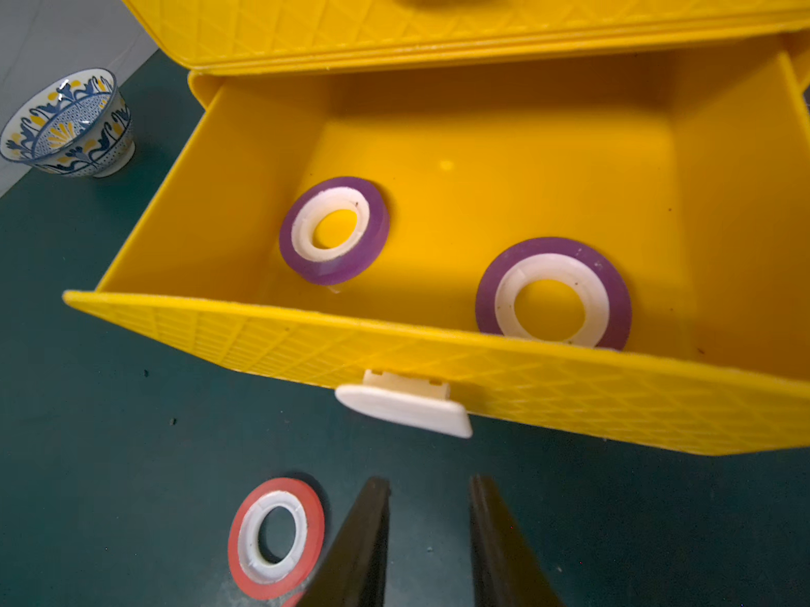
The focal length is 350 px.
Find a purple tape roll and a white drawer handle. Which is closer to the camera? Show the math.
Purple tape roll: pixel (331, 266), depth ≈ 15.2 cm
White drawer handle: pixel (396, 399), depth ≈ 8.9 cm
Depths: 8.9 < 15.2
Answer: white drawer handle
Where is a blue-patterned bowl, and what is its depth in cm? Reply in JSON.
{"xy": [48, 138], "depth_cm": 36.2}
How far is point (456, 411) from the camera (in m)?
0.086
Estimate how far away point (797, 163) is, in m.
0.088
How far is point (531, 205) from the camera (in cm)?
15.4
